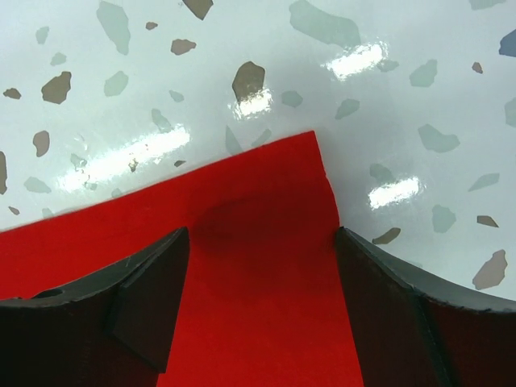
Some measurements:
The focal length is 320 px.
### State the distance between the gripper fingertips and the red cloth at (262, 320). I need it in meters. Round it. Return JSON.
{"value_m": 0.05}

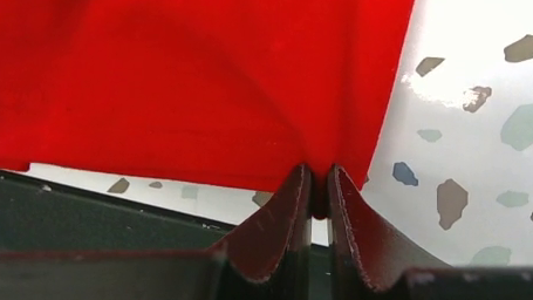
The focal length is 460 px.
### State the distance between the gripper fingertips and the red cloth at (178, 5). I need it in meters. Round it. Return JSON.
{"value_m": 0.07}

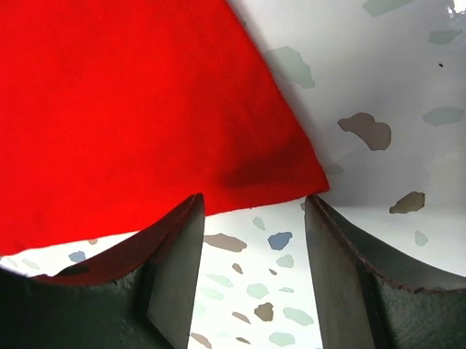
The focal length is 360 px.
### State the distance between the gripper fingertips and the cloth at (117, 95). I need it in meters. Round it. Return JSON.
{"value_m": 0.07}

